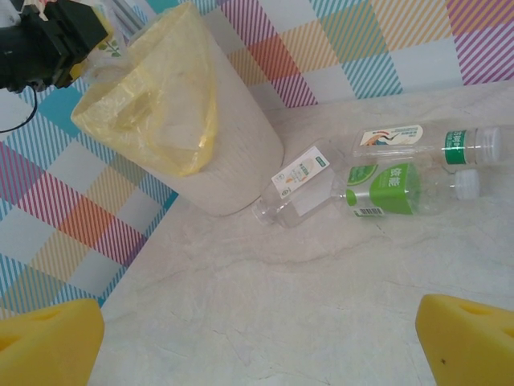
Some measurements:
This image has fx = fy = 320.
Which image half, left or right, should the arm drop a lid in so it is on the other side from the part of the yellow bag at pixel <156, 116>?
right
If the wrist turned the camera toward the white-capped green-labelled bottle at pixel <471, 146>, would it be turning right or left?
right
